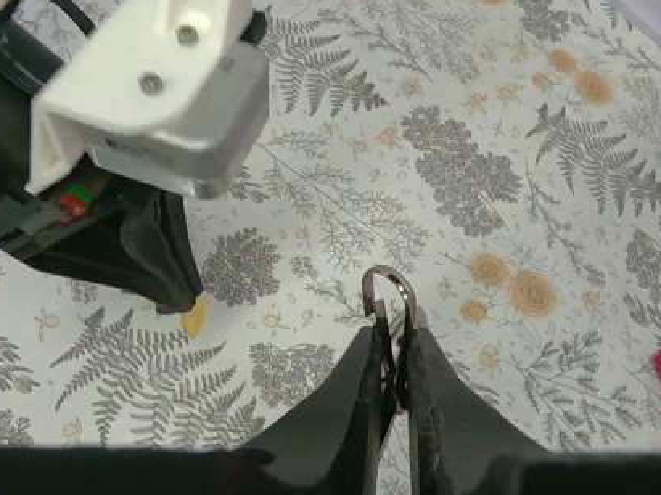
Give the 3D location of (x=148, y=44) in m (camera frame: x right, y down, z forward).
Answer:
(-0.048, -0.054, 0.173)

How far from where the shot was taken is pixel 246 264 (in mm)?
472

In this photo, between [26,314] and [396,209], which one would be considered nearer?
[26,314]

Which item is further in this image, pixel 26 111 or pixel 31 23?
pixel 31 23

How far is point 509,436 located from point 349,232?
0.42m

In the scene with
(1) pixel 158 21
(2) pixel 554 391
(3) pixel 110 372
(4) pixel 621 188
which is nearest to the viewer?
(1) pixel 158 21

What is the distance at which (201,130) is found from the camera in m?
0.17

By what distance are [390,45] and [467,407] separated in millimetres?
528

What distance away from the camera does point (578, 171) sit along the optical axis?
55.3cm

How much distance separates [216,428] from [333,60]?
1.064 ft

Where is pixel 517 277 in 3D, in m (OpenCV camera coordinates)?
(0.152, 0.024, 0.501)

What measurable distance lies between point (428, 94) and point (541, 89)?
0.12 meters

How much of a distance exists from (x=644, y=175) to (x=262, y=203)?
0.35 m

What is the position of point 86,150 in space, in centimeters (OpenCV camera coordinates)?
(-7.2, -2.9, 19.6)

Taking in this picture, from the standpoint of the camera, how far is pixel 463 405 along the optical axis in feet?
0.30

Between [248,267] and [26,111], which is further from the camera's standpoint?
[248,267]

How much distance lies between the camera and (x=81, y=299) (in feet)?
1.47

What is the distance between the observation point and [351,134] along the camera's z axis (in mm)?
531

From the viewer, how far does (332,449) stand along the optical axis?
7.7cm

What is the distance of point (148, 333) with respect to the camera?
443 mm

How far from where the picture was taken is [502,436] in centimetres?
8.0

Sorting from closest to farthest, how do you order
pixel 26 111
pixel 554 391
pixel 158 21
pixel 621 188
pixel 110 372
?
pixel 158 21, pixel 26 111, pixel 110 372, pixel 554 391, pixel 621 188

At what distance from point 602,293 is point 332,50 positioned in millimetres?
315
